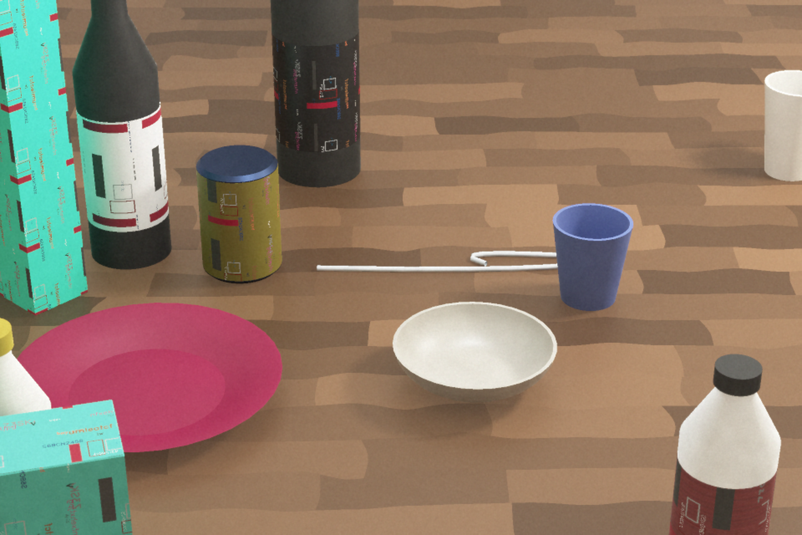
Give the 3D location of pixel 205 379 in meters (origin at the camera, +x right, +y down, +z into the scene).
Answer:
(-0.162, 0.093, 1.329)

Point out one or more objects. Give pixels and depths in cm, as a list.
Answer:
- can [239,213]: 143.6 cm

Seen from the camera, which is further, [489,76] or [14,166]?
[489,76]

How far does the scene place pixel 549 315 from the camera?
1.427 metres

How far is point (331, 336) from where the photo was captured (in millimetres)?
1396

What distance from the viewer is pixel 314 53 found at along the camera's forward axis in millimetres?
1578

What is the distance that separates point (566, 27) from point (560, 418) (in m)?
0.883

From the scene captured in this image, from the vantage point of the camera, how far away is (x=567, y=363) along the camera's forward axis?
1.358m

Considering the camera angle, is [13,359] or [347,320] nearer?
[13,359]

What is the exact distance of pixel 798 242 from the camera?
5.078 feet

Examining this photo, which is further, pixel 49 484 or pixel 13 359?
pixel 13 359

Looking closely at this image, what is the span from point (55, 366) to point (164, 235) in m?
0.218

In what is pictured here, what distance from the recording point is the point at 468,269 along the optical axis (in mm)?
1492

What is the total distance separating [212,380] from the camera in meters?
1.327

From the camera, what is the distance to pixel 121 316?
4.559 ft

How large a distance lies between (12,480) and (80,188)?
731 millimetres

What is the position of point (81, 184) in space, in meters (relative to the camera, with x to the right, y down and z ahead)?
(-0.331, -0.086, 1.657)

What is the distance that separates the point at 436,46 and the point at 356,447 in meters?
0.856
